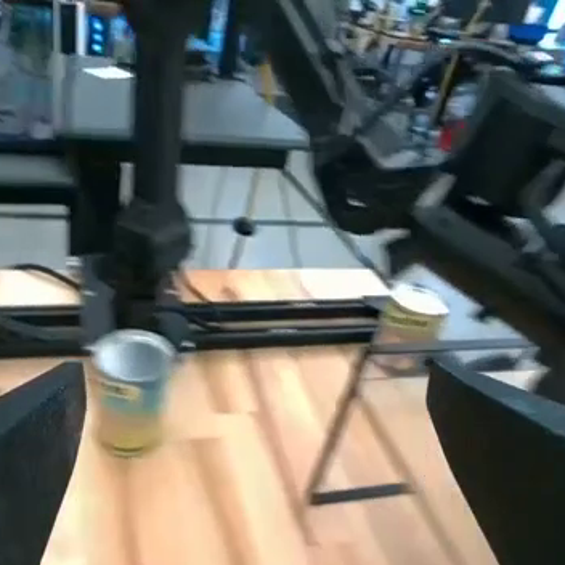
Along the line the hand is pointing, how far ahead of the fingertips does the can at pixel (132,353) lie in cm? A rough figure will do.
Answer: approximately 32cm
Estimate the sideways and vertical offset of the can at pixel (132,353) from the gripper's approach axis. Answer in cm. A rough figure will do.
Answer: 9cm left, 16cm down
